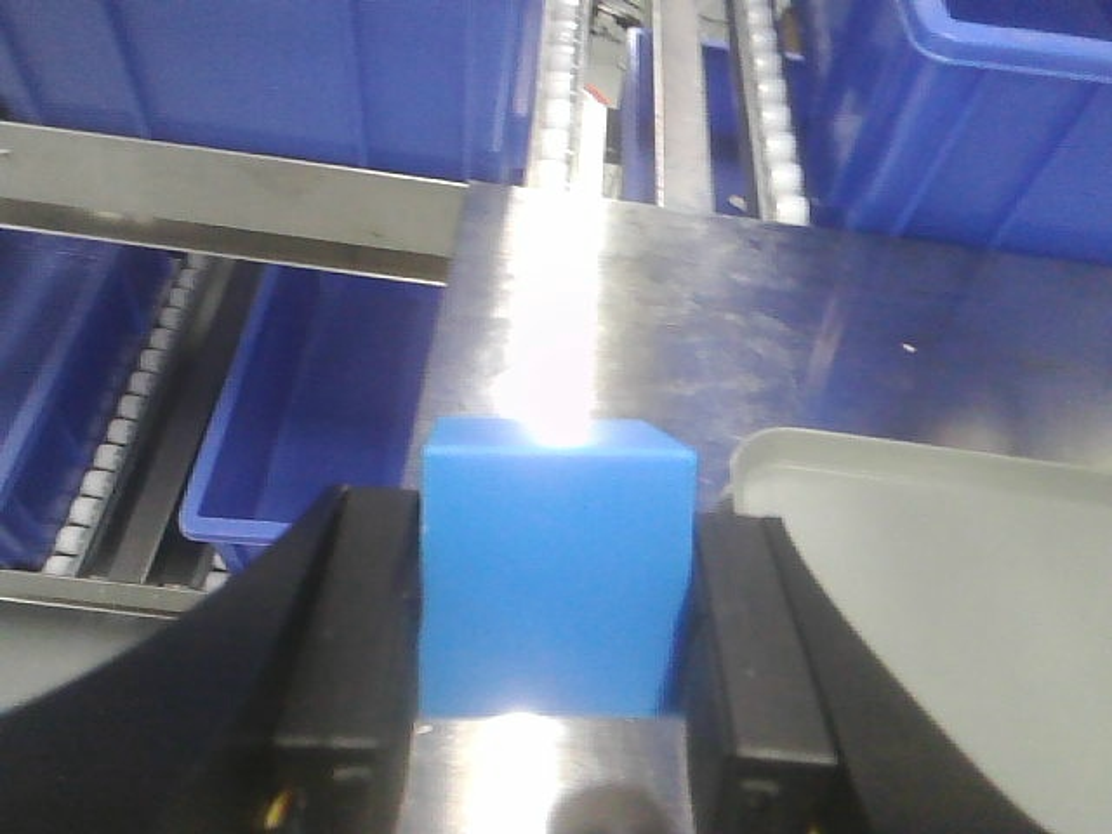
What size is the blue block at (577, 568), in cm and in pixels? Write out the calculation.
Physical span ≈ 3.3 cm
Edge pixels: (424, 565), (688, 571)
Span in the image = √((688 - 424)² + (571 - 565)²) = 264 px
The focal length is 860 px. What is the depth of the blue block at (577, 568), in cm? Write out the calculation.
Distance = focal length · physical span / span in the image = 860 · 3.3 / 264 = 10.8 cm
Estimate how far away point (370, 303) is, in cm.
119.5
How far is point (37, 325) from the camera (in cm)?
111.7
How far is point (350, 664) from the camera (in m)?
0.086
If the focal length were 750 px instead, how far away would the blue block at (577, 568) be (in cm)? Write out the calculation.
Distance = focal length · physical span / span in the image = 750 · 3.3 / 264 = 9.4 cm
